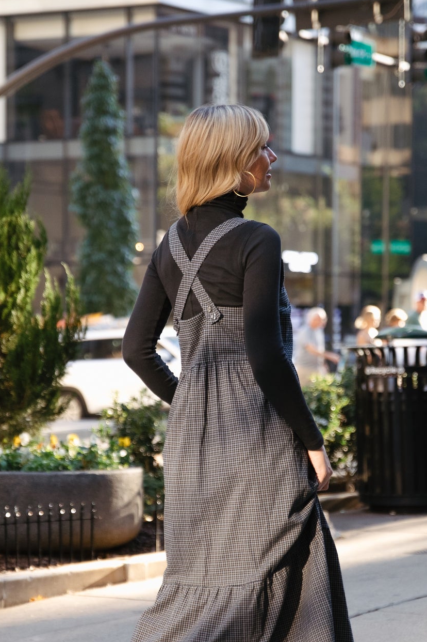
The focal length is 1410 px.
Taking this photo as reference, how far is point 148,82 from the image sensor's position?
42.9 metres

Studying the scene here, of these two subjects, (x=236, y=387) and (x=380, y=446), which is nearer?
(x=236, y=387)

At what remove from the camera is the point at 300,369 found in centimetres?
1750

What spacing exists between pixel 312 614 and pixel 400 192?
5022 centimetres

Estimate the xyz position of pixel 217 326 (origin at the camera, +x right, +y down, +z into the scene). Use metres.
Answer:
(0.01, 0.01, 3.96)

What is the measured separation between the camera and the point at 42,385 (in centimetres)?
939

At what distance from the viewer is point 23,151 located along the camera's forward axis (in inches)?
1732

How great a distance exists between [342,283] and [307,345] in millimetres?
31194

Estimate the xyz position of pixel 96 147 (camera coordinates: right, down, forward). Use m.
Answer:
(-3.46, -5.10, 41.97)

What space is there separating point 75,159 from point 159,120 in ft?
9.40

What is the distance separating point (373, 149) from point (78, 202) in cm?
1418

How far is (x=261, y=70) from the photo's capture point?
45959 mm

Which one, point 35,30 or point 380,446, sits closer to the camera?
point 380,446

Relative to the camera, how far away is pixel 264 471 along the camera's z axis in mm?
3846

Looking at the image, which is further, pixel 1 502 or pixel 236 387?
pixel 1 502

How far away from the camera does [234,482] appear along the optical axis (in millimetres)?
3861

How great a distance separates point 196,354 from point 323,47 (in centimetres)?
1672

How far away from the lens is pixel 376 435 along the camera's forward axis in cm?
1108

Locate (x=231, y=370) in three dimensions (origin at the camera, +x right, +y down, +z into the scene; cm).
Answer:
(5, 14, 393)

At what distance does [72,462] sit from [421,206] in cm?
4697

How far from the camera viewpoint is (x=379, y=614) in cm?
714

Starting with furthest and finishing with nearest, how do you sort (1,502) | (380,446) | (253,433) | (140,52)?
(140,52)
(380,446)
(1,502)
(253,433)

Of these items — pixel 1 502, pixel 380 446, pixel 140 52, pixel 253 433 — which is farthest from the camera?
pixel 140 52
